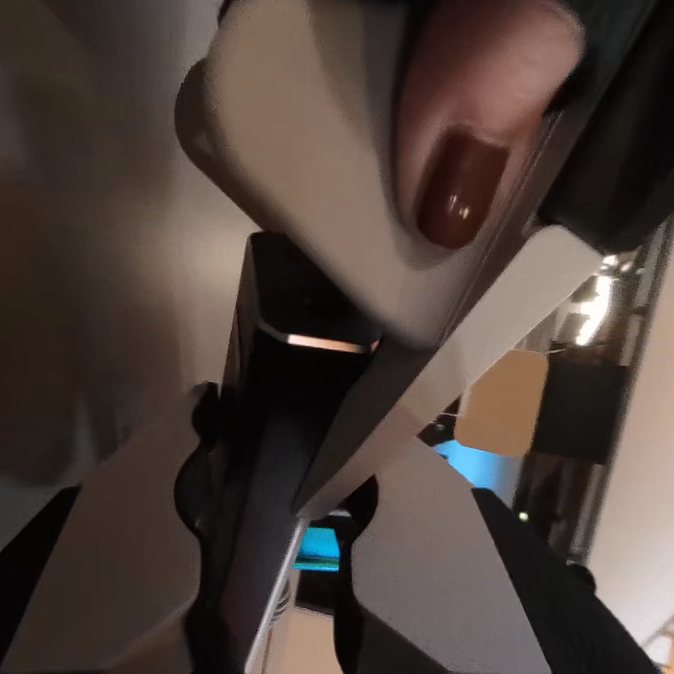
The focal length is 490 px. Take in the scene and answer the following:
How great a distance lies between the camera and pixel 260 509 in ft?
0.350

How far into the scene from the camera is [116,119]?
0.116 metres

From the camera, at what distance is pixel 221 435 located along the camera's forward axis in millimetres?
120

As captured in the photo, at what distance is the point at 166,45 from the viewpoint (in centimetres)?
13.5

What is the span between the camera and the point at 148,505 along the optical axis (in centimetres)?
8.2

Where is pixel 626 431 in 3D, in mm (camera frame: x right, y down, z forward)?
(2034, 732, 3702)

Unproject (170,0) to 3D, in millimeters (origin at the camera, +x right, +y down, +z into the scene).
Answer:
(-42, -79, 135)

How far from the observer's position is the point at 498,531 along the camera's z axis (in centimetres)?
8.3

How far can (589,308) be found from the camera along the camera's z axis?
1.657m

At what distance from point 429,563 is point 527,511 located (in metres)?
4.188

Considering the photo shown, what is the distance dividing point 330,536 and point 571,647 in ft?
0.303

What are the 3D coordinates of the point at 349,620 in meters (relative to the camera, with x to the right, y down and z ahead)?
(0.002, 0.044, 0.069)

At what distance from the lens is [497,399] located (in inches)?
66.18

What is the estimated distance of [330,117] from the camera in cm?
7.0

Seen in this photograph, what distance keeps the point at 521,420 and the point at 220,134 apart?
1719 millimetres
